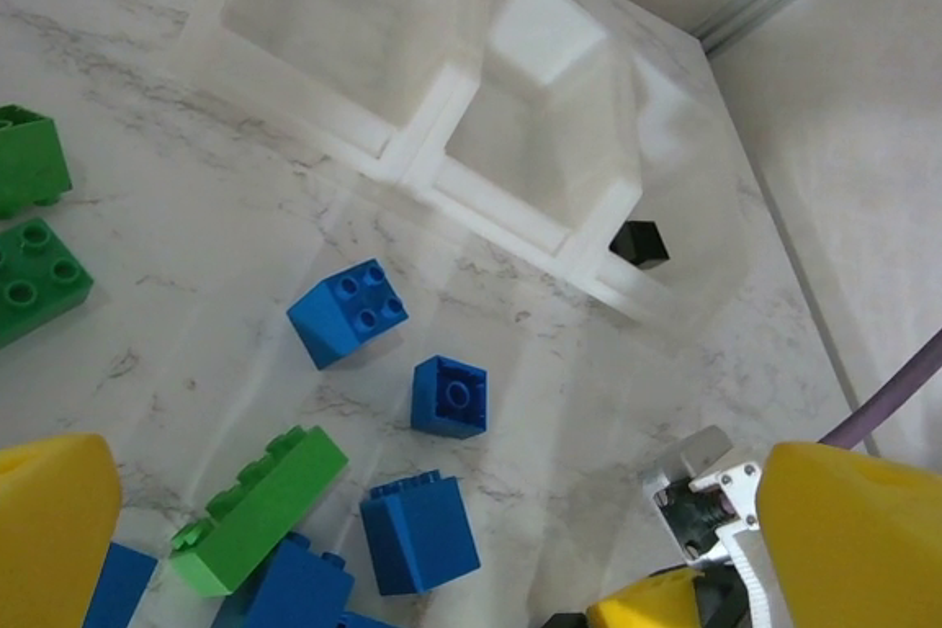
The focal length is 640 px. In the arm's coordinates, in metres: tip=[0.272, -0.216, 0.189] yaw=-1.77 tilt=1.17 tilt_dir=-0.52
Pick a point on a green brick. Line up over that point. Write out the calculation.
Green brick: at (2, 159)
Going straight down, the gripper lands at: (158, 562)
Error right in the picture: about -0.082 m
Error up in the picture: about 0.125 m
Picture right, in the arm's axes = (cos(yaw), sin(yaw)) = (cos(-1.77), sin(-1.77)) = (-0.198, -0.980)
Picture up, in the arm's axes = (-sin(yaw), cos(yaw)) = (0.980, -0.198)
Move = error right * picture right + error up * picture up = -0.082 * (-0.198, -0.980) + 0.125 * (0.980, -0.198) = (0.139, 0.056) m
New position = tip + move = (0.272, -0.216) + (0.139, 0.056) = (0.411, -0.160) m
Distance to move = sqrt(0.139^2 + 0.056^2) = 0.150 m
Lined up to begin with (within 0.02 m)? 0.150 >= 0.02, so no
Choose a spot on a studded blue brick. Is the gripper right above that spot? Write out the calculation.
Studded blue brick: at (355, 306)
Going straight down, the gripper lands at: (158, 562)
Error right in the picture: about 0.056 m
Error up in the picture: about 0.104 m
Picture right, in the arm's axes = (cos(yaw), sin(yaw)) = (cos(-1.77), sin(-1.77)) = (-0.198, -0.980)
Picture up, in the arm's axes = (-sin(yaw), cos(yaw)) = (0.980, -0.198)
Move = error right * picture right + error up * picture up = 0.056 * (-0.198, -0.980) + 0.104 * (0.980, -0.198) = (0.091, -0.075) m
New position = tip + move = (0.272, -0.216) + (0.091, -0.075) = (0.363, -0.291) m
Distance to move = sqrt(0.091^2 + (-0.075)^2) = 0.118 m
Lined up (within 0.02 m)? 0.118 >= 0.02, so no
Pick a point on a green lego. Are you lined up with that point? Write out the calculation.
Green lego: at (2, 287)
Going straight down, the gripper lands at: (158, 562)
Error right in the picture: about -0.067 m
Error up in the picture: about 0.080 m
Picture right, in the arm's axes = (cos(yaw), sin(yaw)) = (cos(-1.77), sin(-1.77)) = (-0.198, -0.980)
Picture up, in the arm's axes = (-sin(yaw), cos(yaw)) = (0.980, -0.198)
Move = error right * picture right + error up * picture up = -0.067 * (-0.198, -0.980) + 0.080 * (0.980, -0.198) = (0.092, 0.050) m
New position = tip + move = (0.272, -0.216) + (0.092, 0.050) = (0.364, -0.166) m
Distance to move = sqrt(0.092^2 + 0.050^2) = 0.105 m
Lined up (within 0.02 m)? 0.105 >= 0.02, so no
